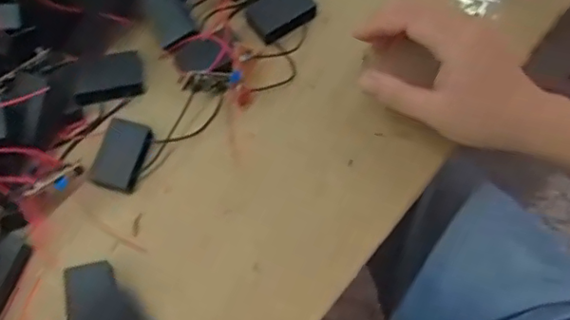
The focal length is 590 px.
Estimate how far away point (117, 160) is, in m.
0.397
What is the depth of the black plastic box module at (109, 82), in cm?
42.5
